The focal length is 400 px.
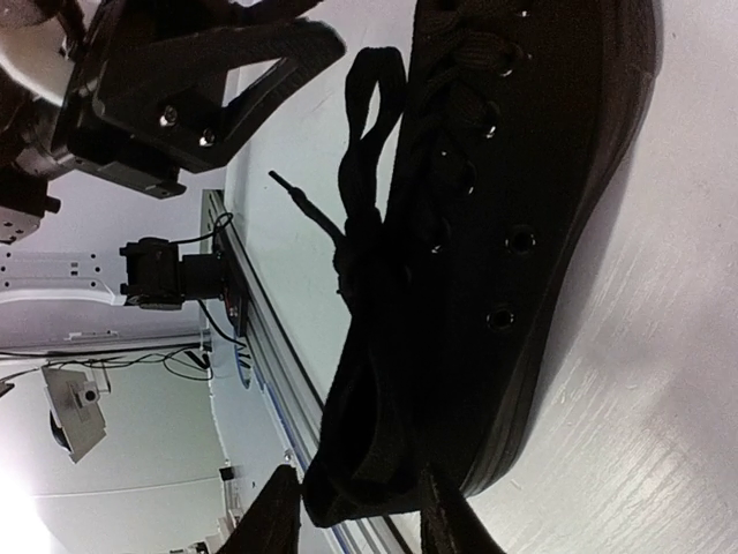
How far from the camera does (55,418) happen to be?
0.552 metres

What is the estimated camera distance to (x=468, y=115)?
9.0 cm

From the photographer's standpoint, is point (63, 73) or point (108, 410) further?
point (108, 410)

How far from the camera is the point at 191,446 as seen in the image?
1.492 m

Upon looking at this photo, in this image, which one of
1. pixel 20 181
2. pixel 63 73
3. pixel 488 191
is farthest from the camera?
pixel 20 181

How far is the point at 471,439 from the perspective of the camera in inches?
4.40

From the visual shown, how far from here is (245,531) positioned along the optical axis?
0.063m

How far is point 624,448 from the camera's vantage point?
9.7cm

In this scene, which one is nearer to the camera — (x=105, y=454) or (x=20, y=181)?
(x=20, y=181)

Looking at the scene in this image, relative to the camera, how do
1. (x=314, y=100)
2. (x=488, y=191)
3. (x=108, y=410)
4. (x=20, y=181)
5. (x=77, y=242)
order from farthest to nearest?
(x=108, y=410) → (x=77, y=242) → (x=314, y=100) → (x=20, y=181) → (x=488, y=191)

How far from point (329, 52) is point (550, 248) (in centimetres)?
8.7

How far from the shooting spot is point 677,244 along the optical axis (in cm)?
8.4

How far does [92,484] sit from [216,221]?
155.4cm

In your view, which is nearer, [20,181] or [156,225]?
[20,181]

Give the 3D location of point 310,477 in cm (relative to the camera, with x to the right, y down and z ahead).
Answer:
(-1.9, 7.4, 13.4)

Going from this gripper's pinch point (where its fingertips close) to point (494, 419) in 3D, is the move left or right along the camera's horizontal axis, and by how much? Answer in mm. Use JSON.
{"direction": "right", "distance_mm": 39}

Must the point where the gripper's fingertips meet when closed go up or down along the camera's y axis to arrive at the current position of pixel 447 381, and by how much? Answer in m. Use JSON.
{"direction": "up", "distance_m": 0.023}

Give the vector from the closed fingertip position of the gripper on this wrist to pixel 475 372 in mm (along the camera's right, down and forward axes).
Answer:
(28, -26, 7)

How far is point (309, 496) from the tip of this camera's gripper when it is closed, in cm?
5.3

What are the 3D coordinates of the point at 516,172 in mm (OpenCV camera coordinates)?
(36, -24, 84)

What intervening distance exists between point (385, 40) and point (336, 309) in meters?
0.175

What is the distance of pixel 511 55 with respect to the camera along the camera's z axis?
0.078 metres

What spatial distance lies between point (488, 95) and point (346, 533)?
289mm

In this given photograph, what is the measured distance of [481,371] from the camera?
3.95 inches

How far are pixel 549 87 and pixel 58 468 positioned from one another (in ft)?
6.361

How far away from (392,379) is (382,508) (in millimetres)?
57

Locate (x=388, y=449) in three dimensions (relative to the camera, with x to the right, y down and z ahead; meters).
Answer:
(0.008, 0.051, 0.112)
